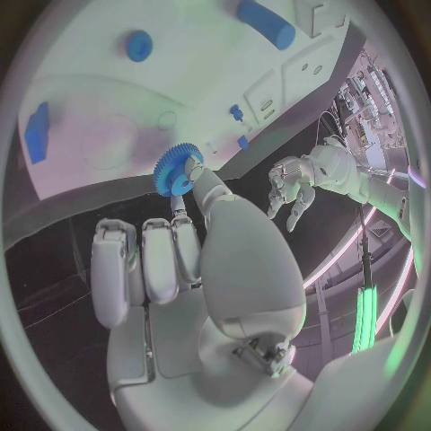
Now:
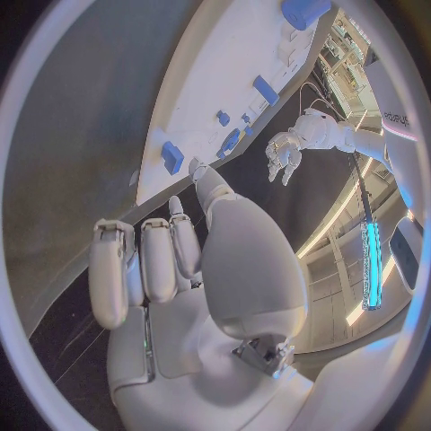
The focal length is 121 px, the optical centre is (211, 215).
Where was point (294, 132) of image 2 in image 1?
[310, 161]
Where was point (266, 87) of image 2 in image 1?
moved
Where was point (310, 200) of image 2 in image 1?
[303, 248]
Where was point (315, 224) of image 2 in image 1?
[305, 274]
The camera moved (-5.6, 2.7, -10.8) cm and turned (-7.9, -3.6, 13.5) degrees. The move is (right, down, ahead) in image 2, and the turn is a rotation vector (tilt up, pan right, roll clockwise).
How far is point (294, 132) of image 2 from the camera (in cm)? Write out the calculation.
Same point in image 1: (310, 161)
Lens distortion: too large to triangulate
Depth ~ 28.6 cm
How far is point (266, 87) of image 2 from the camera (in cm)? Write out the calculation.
Same point in image 1: it moved, so can't triangulate
Depth ~ 11.0 cm
